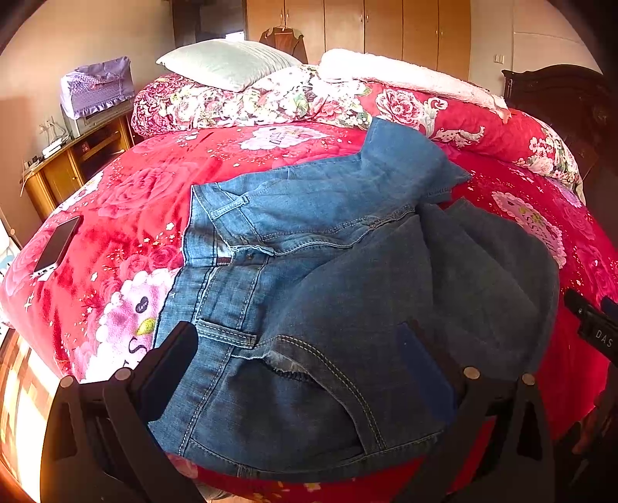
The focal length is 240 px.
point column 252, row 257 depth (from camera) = 0.238 metres
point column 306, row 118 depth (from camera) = 0.629 metres
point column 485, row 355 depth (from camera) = 0.133 metres
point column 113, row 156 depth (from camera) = 1.445 metres
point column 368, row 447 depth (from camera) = 0.105 metres
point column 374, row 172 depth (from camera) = 0.351 metres
